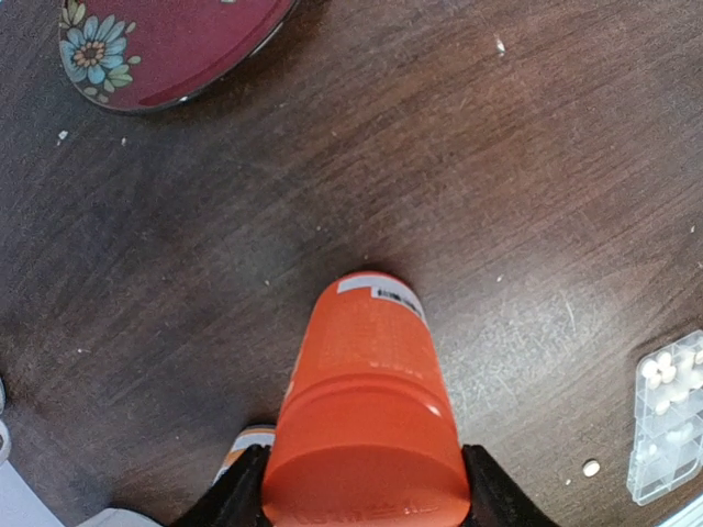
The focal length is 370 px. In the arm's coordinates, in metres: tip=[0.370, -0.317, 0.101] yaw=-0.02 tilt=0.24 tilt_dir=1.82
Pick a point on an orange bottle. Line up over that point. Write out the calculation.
Orange bottle: pixel (367, 450)
Where the gripper would land: (377, 345)
Offset right in the image: about 0.002 m
Offset up in the image: about 0.023 m (measured parallel to the ground, though from here the point appears below the landing spot)
Image right, in the arm's axes = (cos(yaw), sin(yaw)) = (cos(-0.02), sin(-0.02)) = (1.000, -0.020)
Image up, in the arm's axes = (-sin(yaw), cos(yaw)) = (0.020, 1.000)
Move = offset right * image right + offset up * image up = 0.002 * (1.000, -0.020) + 0.023 * (0.020, 1.000) = (0.002, 0.023) m
New position = tip + move = (0.370, -0.317) + (0.002, 0.023) = (0.372, -0.294) m
Length of the move = sqrt(0.002^2 + 0.023^2) = 0.023 m
Already lined up (within 0.02 m)? 0.023 >= 0.02, so no
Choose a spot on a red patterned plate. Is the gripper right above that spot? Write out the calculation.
Red patterned plate: pixel (135, 55)
Where the gripper would land: (377, 345)
Offset right in the image: about -0.127 m
Offset up in the image: about 0.154 m
Image right, in the arm's axes = (cos(yaw), sin(yaw)) = (cos(-0.02), sin(-0.02)) = (1.000, -0.020)
Image up, in the arm's axes = (-sin(yaw), cos(yaw)) = (0.020, 1.000)
Move = offset right * image right + offset up * image up = -0.127 * (1.000, -0.020) + 0.154 * (0.020, 1.000) = (-0.124, 0.157) m
New position = tip + move = (0.370, -0.317) + (-0.124, 0.157) = (0.246, -0.160) m
Length of the move = sqrt((-0.124)^2 + 0.157^2) = 0.200 m
Lined up (within 0.02 m)? 0.200 >= 0.02, so no
